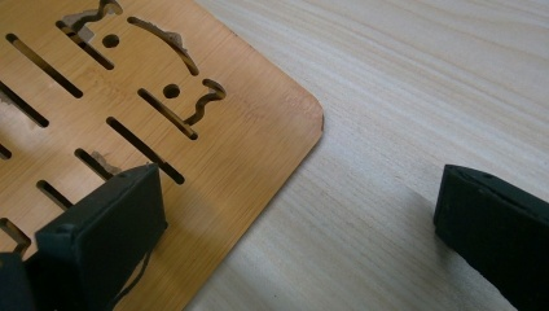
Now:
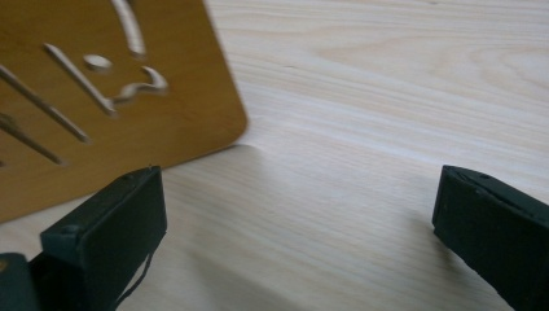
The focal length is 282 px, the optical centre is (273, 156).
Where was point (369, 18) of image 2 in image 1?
out of view
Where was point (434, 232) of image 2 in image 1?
on the gripper
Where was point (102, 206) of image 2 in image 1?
on the gripper
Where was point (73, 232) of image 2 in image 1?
on the gripper
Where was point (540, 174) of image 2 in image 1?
out of view
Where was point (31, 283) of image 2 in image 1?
on the gripper
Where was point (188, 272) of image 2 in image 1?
out of view
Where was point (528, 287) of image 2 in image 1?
on the gripper
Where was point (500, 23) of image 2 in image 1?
out of view
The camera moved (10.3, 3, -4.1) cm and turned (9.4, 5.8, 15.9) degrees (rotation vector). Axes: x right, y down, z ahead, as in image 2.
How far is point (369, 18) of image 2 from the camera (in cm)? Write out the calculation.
In image 1: out of view, so can't triangulate
Depth ~ 16.5 cm
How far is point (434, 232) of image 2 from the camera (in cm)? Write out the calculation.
In image 1: it moves with the camera, so can't triangulate
Depth ~ 9.6 cm
